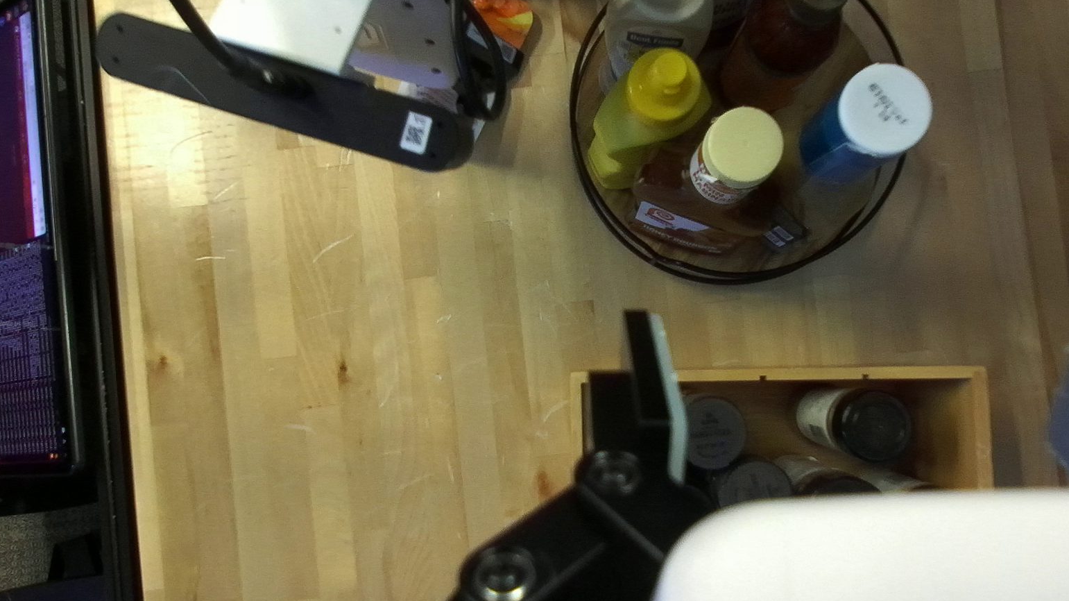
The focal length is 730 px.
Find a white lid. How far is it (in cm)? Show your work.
Pixel: (886, 96)
Endpoints: (849, 139), (921, 79)
Apparent span = √((921 − 849)² + (139 − 79)²) = 94 px
Physical span ≈ 4.2 cm
Depth = focal length × physical span / apparent span = 730 × 4.2 / 94 = 32.6 cm
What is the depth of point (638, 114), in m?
0.40
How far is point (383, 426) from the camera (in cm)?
54.5
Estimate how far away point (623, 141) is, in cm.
42.6
